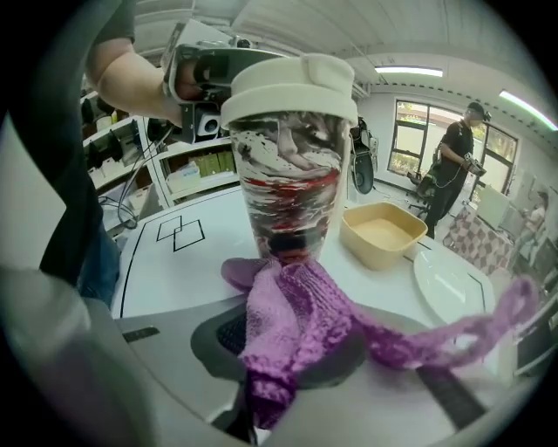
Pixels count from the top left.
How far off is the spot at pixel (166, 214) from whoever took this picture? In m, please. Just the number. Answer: 0.356
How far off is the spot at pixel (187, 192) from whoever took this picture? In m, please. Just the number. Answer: 1.321
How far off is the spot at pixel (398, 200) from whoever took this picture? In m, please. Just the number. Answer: 2.468
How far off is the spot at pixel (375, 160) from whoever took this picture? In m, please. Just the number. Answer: 2.911
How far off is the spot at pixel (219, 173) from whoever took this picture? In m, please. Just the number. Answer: 1.675
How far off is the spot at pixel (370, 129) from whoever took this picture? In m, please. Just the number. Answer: 3.198
